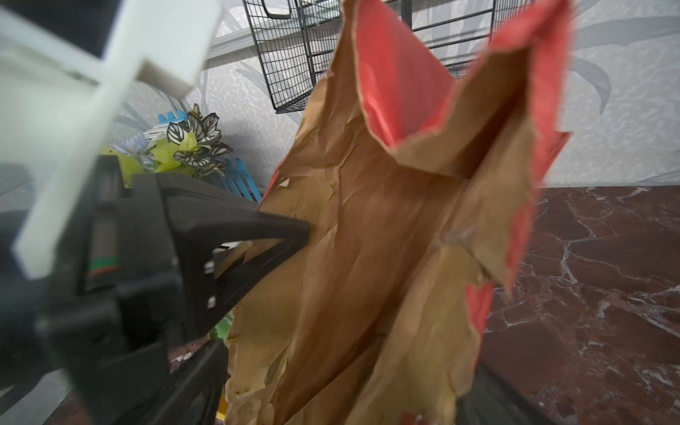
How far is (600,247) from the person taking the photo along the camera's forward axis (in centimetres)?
39.5

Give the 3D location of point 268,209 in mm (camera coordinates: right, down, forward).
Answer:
(-36, -3, 133)

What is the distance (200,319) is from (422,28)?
20.57 inches

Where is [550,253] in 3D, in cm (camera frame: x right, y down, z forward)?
(37.5, 6.3, 40.9)

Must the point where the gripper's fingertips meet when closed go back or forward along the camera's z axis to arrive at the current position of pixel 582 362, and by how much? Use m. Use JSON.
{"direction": "forward", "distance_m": 0.205}

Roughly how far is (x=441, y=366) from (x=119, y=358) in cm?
9.4

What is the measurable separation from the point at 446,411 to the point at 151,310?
0.093m

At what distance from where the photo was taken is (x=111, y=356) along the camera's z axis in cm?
6.6

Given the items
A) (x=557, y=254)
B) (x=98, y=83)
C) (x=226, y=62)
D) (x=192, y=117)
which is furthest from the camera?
(x=226, y=62)

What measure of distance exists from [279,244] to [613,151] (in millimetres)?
686

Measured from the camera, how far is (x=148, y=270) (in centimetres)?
6.7

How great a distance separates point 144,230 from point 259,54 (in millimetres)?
343

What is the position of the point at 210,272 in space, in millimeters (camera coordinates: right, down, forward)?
(-55, 25, 108)

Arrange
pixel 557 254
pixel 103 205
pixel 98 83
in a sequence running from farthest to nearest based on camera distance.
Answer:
1. pixel 557 254
2. pixel 103 205
3. pixel 98 83

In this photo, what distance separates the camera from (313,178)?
0.132m

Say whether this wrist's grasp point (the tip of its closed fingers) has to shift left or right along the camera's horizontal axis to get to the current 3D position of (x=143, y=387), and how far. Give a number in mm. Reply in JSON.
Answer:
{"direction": "left", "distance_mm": 62}

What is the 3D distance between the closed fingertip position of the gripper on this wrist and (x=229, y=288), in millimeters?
65

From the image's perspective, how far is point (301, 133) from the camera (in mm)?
118

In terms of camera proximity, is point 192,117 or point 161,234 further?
point 192,117

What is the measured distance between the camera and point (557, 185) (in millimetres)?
508

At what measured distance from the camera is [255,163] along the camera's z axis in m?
0.769

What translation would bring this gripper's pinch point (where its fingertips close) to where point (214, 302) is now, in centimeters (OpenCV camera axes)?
(-5.9, -1.0, 2.3)

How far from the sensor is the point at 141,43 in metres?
0.062

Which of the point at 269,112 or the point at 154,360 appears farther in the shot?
the point at 269,112

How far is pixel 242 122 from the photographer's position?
686 millimetres

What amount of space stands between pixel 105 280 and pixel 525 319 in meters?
0.466

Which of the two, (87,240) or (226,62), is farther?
(226,62)
